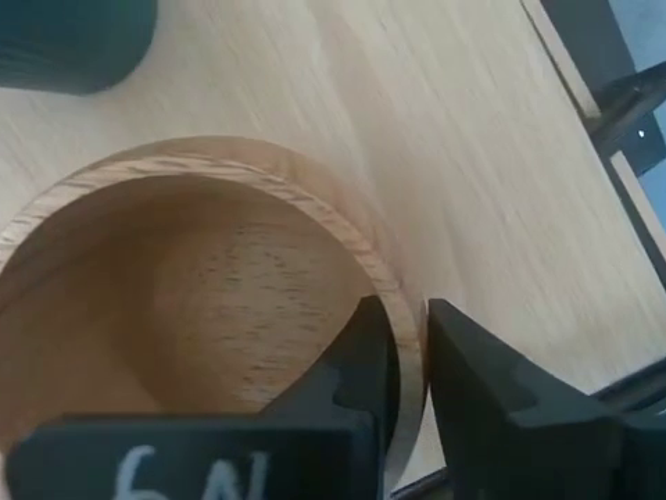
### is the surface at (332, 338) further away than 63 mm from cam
Yes

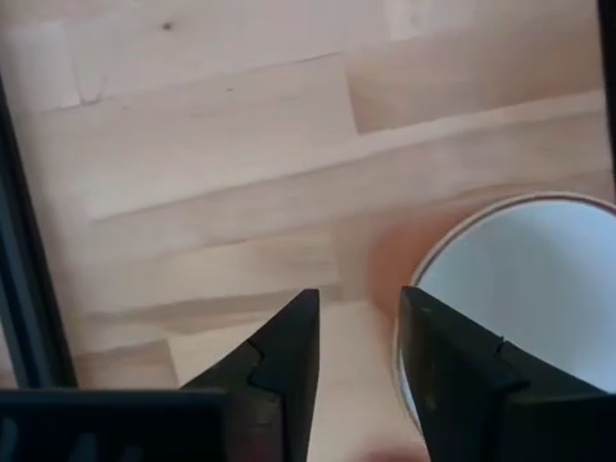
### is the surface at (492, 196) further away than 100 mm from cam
Yes

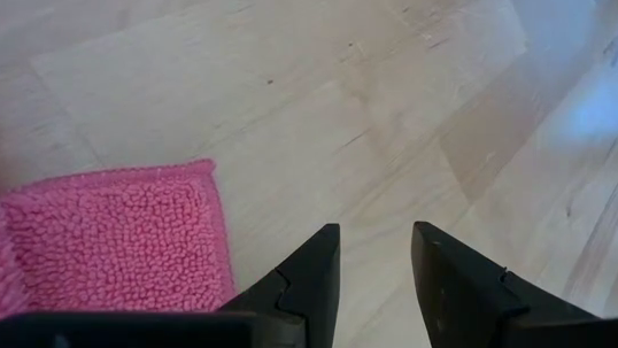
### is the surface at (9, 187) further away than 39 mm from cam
Yes

